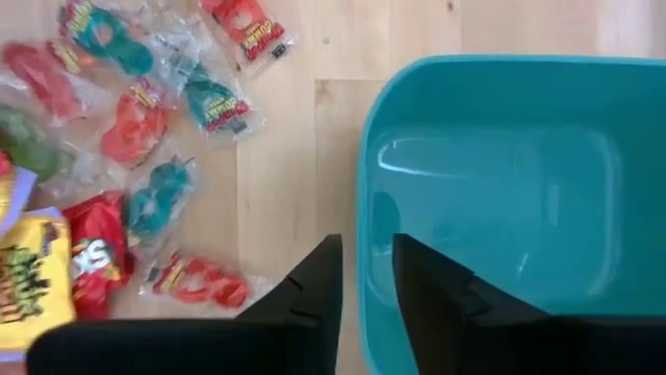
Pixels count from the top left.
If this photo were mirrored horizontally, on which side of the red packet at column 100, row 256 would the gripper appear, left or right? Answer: left
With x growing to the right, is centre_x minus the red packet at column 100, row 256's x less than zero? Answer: no
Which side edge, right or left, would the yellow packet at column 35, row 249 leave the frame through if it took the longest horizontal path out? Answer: right
